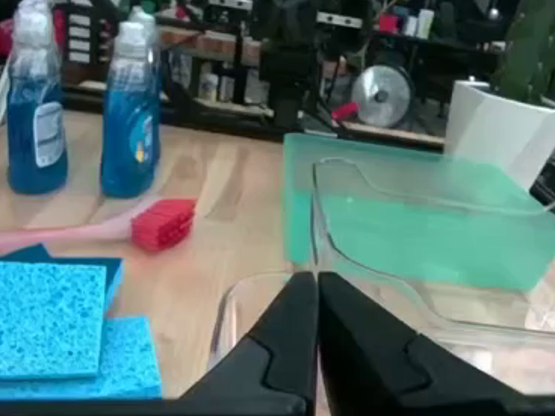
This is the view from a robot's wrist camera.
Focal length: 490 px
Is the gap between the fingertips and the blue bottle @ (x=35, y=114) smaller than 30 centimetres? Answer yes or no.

No.

